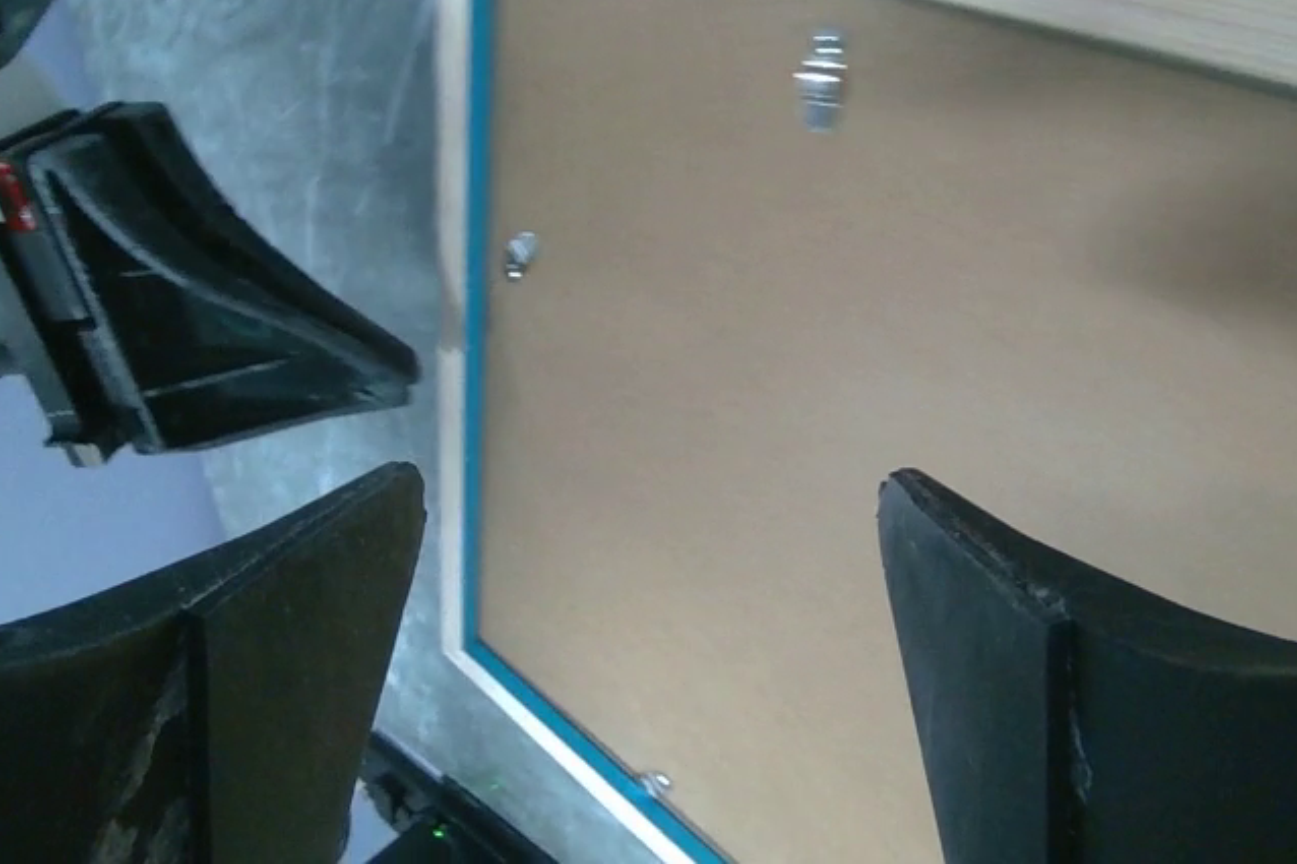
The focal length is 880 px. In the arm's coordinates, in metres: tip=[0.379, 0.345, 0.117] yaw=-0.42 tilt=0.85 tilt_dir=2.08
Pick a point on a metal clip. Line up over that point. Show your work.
Metal clip: pixel (822, 72)
Spot straight below the gripper: (932, 330)
Error right in the picture ≈ -0.034 m
Error up in the picture ≈ 0.058 m
Picture right, in the arm's axes = (cos(yaw), sin(yaw)) = (cos(-0.42), sin(-0.42)) = (0.913, -0.408)
Picture up, in the arm's axes = (-sin(yaw), cos(yaw)) = (0.408, 0.913)
Move = error right × picture right + error up × picture up = -0.034 × (0.913, -0.408) + 0.058 × (0.408, 0.913) = (-0.007, 0.067) m
Goal = tip + move = (0.379, 0.345) + (-0.007, 0.067) = (0.372, 0.412) m
Length of the move = √((-0.007)² + 0.067²) = 0.067 m
Already lined up (within 0.02 m)? 0.067 ≥ 0.02, so no
